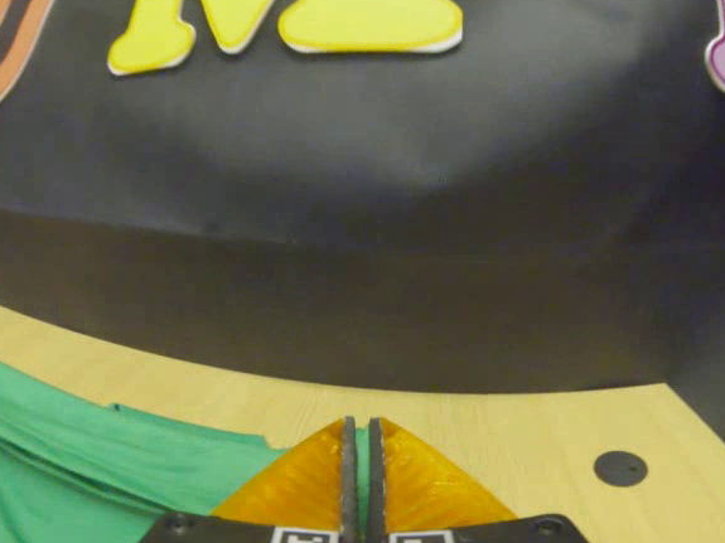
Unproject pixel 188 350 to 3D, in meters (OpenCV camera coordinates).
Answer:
(-0.183, 0.098, 0.393)

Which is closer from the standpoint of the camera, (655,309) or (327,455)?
(327,455)

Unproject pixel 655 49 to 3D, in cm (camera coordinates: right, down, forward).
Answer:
(23.4, -19.5, 20.9)

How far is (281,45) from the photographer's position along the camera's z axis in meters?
0.271

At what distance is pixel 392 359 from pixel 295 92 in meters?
0.274

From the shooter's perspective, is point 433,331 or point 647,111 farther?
point 433,331

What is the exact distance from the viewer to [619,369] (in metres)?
0.352

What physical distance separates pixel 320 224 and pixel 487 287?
0.145 meters

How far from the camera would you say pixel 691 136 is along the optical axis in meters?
0.231

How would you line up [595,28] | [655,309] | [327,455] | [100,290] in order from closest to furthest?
[327,455]
[595,28]
[655,309]
[100,290]

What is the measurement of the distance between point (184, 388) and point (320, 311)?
17.3cm

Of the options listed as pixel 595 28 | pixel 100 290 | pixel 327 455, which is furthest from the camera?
pixel 100 290

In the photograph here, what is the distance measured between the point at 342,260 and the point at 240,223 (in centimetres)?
8.9

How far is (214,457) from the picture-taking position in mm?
273

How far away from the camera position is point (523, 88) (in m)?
0.249

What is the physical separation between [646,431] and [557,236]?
0.252 m

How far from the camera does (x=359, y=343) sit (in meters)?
0.359

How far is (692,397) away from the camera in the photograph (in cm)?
33.6

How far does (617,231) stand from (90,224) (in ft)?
1.569

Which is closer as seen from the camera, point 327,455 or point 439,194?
point 327,455

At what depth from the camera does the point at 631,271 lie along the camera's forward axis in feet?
0.965

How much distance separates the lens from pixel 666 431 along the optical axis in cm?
29.1

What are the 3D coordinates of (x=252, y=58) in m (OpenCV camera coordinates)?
(-0.090, -0.194, 0.276)
